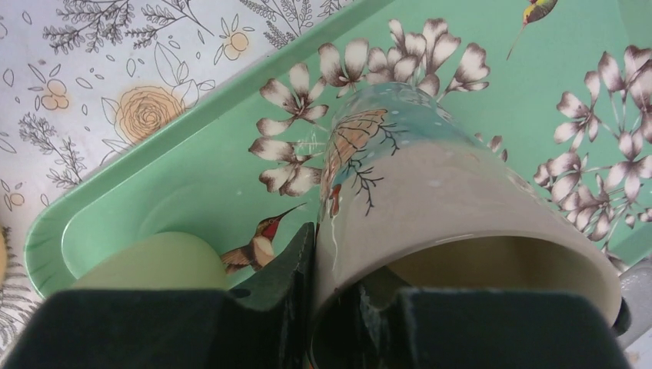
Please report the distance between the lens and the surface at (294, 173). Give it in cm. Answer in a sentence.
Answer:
I'd estimate 22.5cm.
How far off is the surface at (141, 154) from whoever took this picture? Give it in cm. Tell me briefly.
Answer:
Estimated at 20.3cm.
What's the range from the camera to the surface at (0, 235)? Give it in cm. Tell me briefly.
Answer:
Around 19.8cm.
